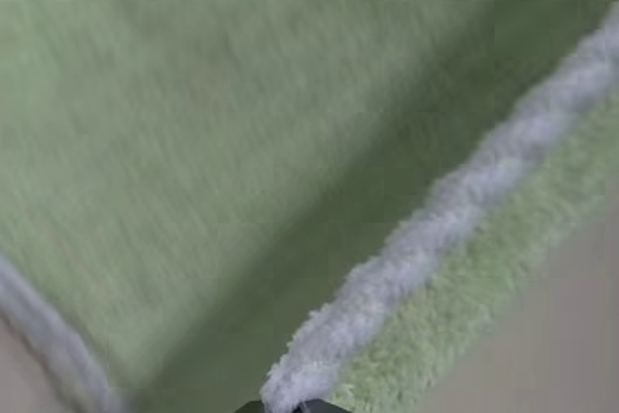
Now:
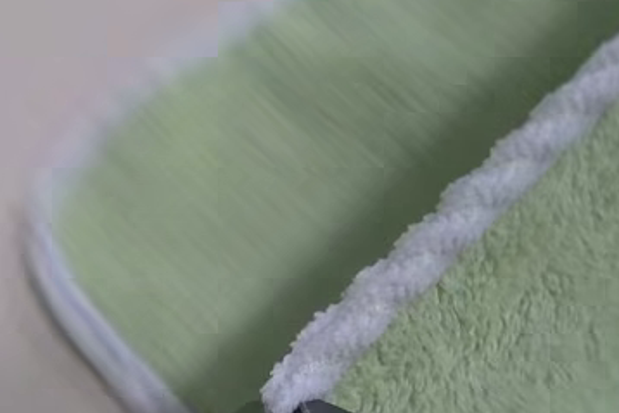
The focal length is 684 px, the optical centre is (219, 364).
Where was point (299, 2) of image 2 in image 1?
out of view
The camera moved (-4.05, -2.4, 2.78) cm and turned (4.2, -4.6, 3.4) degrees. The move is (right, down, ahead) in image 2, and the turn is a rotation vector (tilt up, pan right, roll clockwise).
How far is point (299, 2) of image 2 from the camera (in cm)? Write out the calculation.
Match in image 1: out of view, so can't triangulate
Depth ~ 18.4 cm
